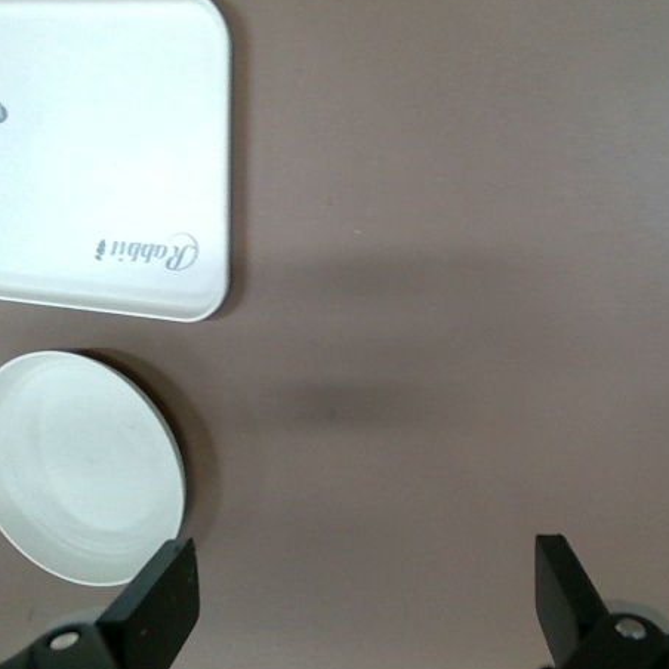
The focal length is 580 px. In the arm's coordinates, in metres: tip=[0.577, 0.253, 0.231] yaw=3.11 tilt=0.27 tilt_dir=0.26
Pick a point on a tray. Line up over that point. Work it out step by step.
Tray: at (80, 102)
Where the gripper would land: (471, 363)
Gap right in the image: about -0.281 m
Gap up in the image: about 0.181 m
Image right, in the arm's axes = (cos(yaw), sin(yaw)) = (cos(3.11), sin(3.11)) = (-1.000, 0.032)
Image up, in the arm's axes = (-sin(yaw), cos(yaw)) = (-0.032, -1.000)
Move = gap right * image right + gap up * image up = -0.281 * (-1.000, 0.032) + 0.181 * (-0.032, -1.000) = (0.275, -0.190) m
Goal = tip + move = (0.577, 0.253) + (0.275, -0.190) = (0.852, 0.063) m
Distance to move = sqrt(0.275^2 + (-0.190)^2) = 0.334 m
Lined up already (within 0.02 m)? 0.334 >= 0.02, so no
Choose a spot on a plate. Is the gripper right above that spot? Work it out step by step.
Plate: at (77, 468)
Where the gripper would land: (471, 363)
Gap right in the image: about -0.326 m
Gap up in the image: about -0.102 m
Image right, in the arm's axes = (cos(yaw), sin(yaw)) = (cos(3.11), sin(3.11)) = (-1.000, 0.032)
Image up, in the arm's axes = (-sin(yaw), cos(yaw)) = (-0.032, -1.000)
Move = gap right * image right + gap up * image up = -0.326 * (-1.000, 0.032) + (-0.102) * (-0.032, -1.000) = (0.329, 0.092) m
Goal = tip + move = (0.577, 0.253) + (0.329, 0.092) = (0.906, 0.345) m
Distance to move = sqrt(0.329^2 + 0.092^2) = 0.342 m
Lined up (within 0.02 m)? 0.342 >= 0.02, so no
